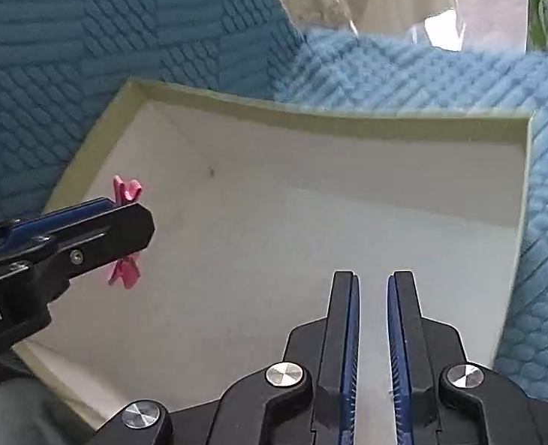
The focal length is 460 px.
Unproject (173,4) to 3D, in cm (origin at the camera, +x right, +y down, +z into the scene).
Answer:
(-7.5, -14.5, 28.7)

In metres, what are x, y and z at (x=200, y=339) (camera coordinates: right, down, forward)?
(-0.050, 0.077, 0.295)

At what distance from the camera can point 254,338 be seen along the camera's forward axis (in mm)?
280

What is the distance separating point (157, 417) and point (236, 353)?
210 mm

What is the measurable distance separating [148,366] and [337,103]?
0.777 ft

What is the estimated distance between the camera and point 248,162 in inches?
12.00

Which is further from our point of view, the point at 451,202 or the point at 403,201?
the point at 403,201

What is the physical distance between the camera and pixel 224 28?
32.5cm

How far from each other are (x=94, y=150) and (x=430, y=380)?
245 millimetres

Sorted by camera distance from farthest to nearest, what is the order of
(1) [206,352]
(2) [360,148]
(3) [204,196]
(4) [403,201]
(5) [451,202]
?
1. (3) [204,196]
2. (1) [206,352]
3. (4) [403,201]
4. (5) [451,202]
5. (2) [360,148]

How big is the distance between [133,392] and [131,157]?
15.6 cm

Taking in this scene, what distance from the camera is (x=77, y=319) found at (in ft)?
0.92

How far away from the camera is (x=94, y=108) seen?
0.875 ft

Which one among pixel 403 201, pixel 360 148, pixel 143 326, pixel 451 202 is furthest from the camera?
pixel 143 326

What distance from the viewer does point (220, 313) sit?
29.8cm

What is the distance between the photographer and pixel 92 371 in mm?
289

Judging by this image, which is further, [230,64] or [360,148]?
[230,64]

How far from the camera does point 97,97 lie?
26.6cm

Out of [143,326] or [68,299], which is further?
[143,326]

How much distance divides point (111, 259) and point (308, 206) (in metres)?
0.16

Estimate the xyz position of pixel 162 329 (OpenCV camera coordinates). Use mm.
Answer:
(-79, 74, 311)

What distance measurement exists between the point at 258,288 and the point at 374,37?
0.23 meters

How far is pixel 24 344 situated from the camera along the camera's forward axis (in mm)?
228
